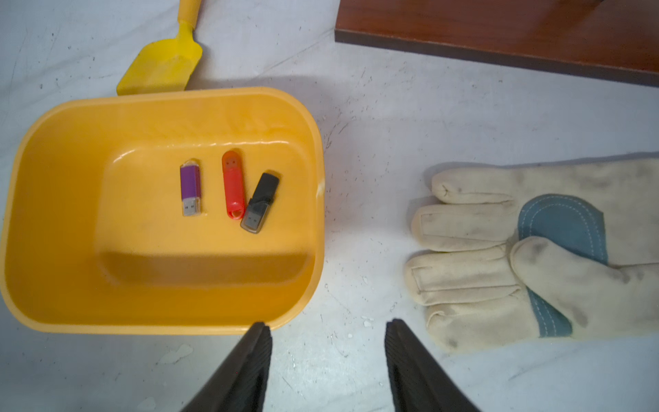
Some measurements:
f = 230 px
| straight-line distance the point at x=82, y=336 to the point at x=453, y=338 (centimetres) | 35.2 |
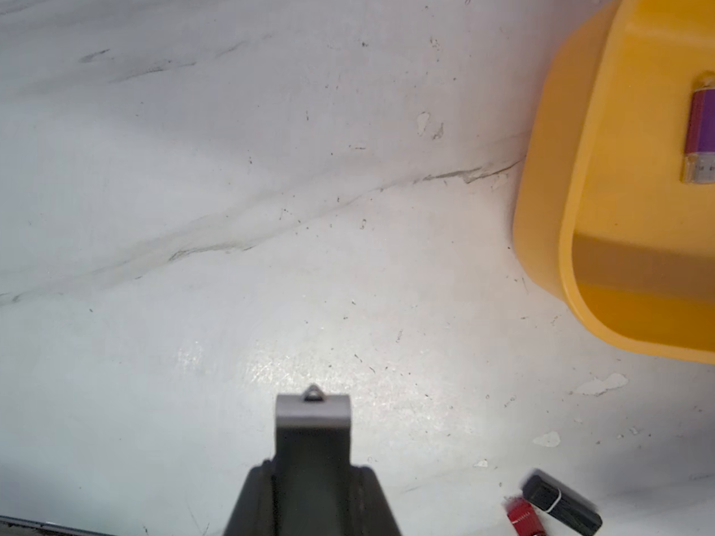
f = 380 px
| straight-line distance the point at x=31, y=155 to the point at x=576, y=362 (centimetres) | 34.6 |
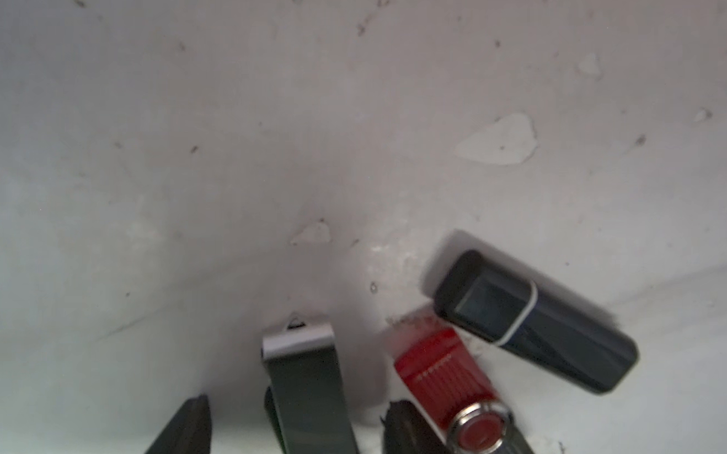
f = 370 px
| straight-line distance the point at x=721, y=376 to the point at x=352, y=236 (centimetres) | 12.7 |
